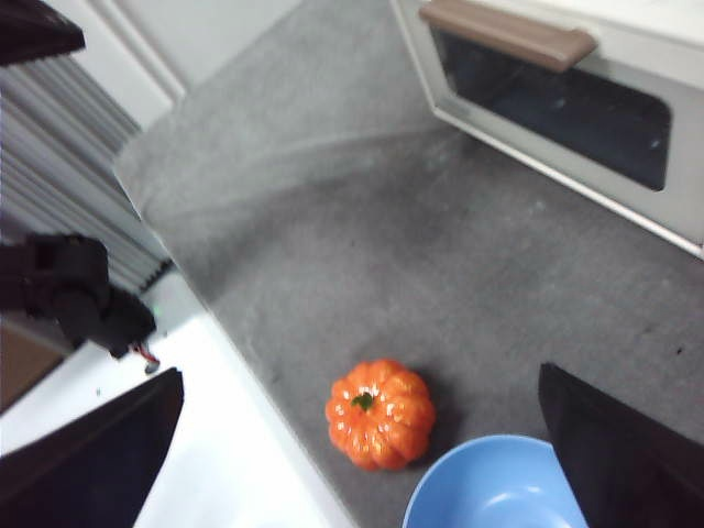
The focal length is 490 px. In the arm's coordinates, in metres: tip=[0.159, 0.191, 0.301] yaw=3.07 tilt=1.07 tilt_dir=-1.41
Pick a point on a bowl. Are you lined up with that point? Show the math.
Bowl: at (495, 484)
Going straight down, the gripper lands: below the image
Gap right in the image ~ -0.011 m
Gap up in the image ~ 0.034 m
Image right, in the arm's axes = (cos(yaw), sin(yaw)) = (cos(3.07), sin(3.07)) = (-0.997, 0.072)
Image up, in the arm's axes = (-sin(yaw), cos(yaw)) = (-0.072, -0.997)
Move = gap right * image right + gap up * image up = -0.011 * (-0.997, 0.072) + 0.034 * (-0.072, -0.997) = (0.009, -0.035) m
Goal = tip + move = (0.159, 0.191) + (0.009, -0.035) = (0.168, 0.156) m
Length of the move = sqrt(0.009**2 + (-0.035)**2) = 0.036 m
Lined up (within 0.02 m)? 0.036 >= 0.02, so no
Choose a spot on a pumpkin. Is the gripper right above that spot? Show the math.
Pumpkin: at (380, 413)
Going straight down, the gripper lands: below the image
Gap right in the image ~ -0.079 m
Gap up in the image ~ 0.080 m
Image right, in the arm's axes = (cos(yaw), sin(yaw)) = (cos(3.07), sin(3.07)) = (-0.997, 0.072)
Image up, in the arm's axes = (-sin(yaw), cos(yaw)) = (-0.072, -0.997)
Move = gap right * image right + gap up * image up = -0.079 * (-0.997, 0.072) + 0.080 * (-0.072, -0.997) = (0.073, -0.085) m
Goal = tip + move = (0.159, 0.191) + (0.073, -0.085) = (0.232, 0.106) m
Length of the move = sqrt(0.073**2 + (-0.085)**2) = 0.112 m
Lined up (within 0.02 m)? 0.112 >= 0.02, so no
